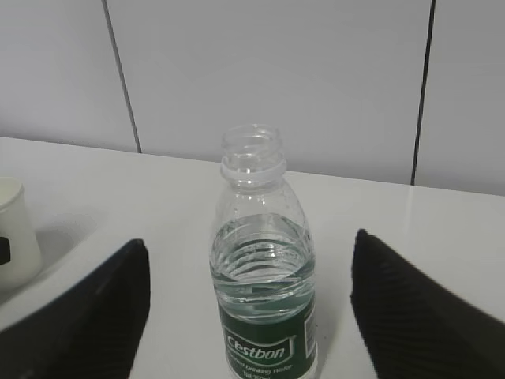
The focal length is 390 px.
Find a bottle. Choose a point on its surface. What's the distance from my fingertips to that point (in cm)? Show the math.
Where the fingertips would meet: at (250, 256), depth: about 12.1 cm
Bottle: at (262, 253), depth: about 20.3 cm
Forward = object depth - fingertip depth = 20.3 - 12.1 = 8.2 cm
Right of the fingertips: about 0.5 cm
Down from the fingertips: about 1.5 cm
Total distance = sqrt(forward^2 + right^2 + down^2) = sqrt(8.2^2 + 0.5^2 + 1.5^2) = 8.4 cm
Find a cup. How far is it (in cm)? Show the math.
Pixel: (20, 252)
Edges: (20, 182), (20, 284)
Size in the image = 284 - 182 = 102 px
True size: about 9.5 cm
Distance = focal length * true size / size in the image = 390 * 9.5 / 102 = 36.3 cm
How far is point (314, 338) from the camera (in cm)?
23.5
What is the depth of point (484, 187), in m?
0.439
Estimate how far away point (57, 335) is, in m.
0.071
